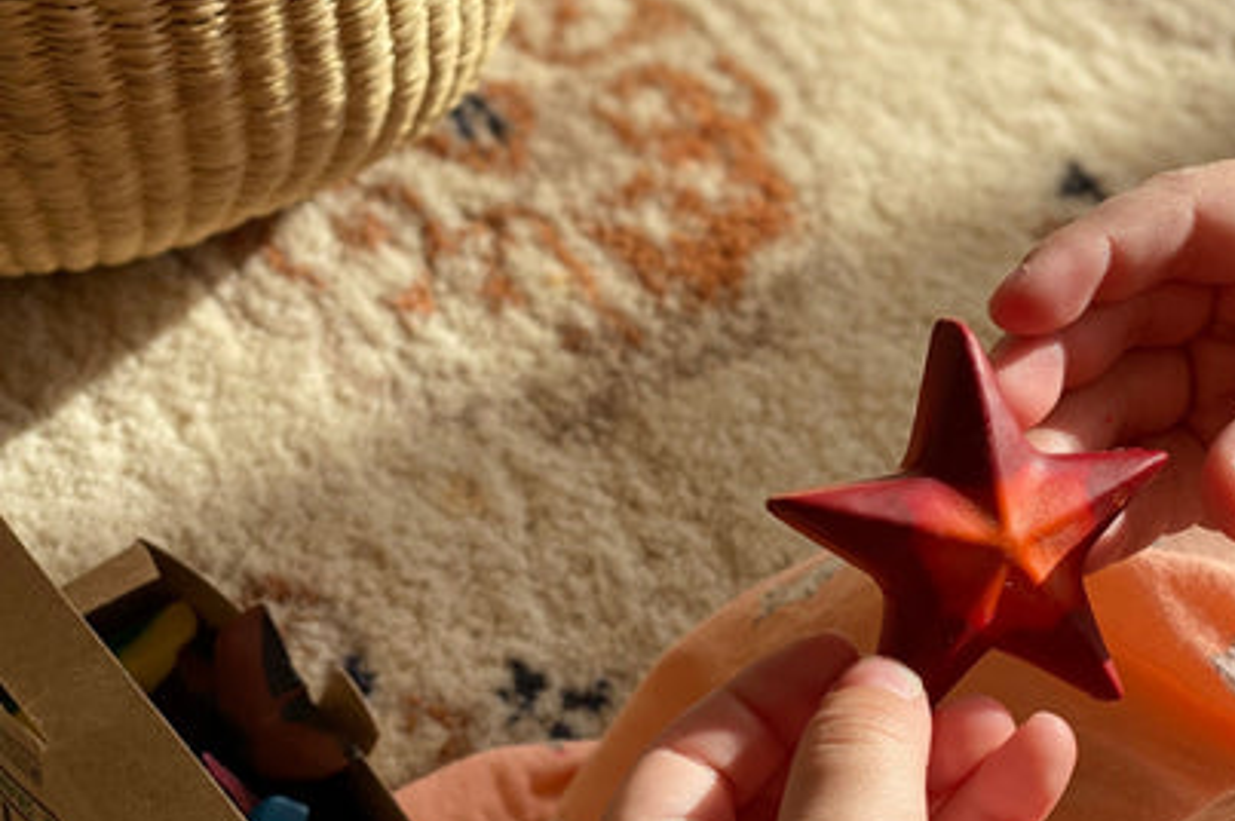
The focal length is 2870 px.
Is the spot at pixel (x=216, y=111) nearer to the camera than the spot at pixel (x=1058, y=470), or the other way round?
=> Looks like the spot at pixel (x=1058, y=470).
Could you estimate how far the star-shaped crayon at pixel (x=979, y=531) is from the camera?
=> 13.8 in.
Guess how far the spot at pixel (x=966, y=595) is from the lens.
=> Close to 13.9 in.
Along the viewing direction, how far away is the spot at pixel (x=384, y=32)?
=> Maybe 20.7 in.
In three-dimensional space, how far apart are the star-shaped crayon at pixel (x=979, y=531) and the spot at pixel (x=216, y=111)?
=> That's roughly 8.9 in.
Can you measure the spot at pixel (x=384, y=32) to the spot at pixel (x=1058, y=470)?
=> approx 8.6 in
